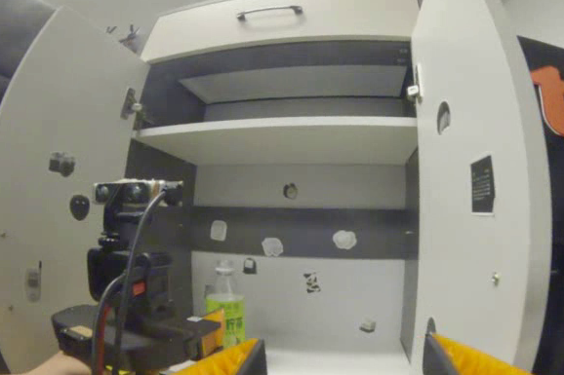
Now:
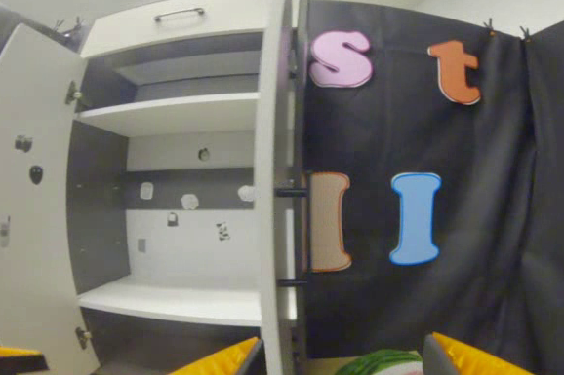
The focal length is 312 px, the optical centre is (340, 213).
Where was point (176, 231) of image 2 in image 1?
[254, 280]
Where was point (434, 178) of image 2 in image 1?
hidden
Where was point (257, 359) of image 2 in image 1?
on the gripper
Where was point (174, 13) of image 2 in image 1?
[263, 10]
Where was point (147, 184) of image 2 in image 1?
[219, 222]
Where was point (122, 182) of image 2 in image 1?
[188, 219]
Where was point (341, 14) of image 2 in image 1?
hidden
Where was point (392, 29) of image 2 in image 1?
hidden
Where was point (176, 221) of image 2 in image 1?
[254, 268]
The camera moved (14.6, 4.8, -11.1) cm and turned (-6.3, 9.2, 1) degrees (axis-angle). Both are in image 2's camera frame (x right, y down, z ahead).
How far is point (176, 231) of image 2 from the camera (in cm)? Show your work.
In image 1: (254, 280)
Lens distortion: too large to triangulate
Depth ≈ 78.0 cm
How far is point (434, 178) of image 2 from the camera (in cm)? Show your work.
In image 1: hidden, so can't triangulate
Depth ≈ 92.1 cm
